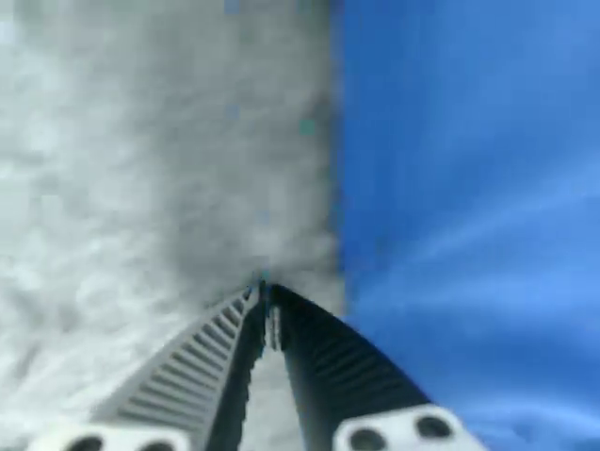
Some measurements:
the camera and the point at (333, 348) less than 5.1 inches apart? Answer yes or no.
yes

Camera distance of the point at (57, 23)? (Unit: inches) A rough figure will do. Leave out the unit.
3

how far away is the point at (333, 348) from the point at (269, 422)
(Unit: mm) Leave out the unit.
58

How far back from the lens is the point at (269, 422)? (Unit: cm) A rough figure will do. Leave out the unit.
14

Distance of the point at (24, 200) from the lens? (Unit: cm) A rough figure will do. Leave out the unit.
9

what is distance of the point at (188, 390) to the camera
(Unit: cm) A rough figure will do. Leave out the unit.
9

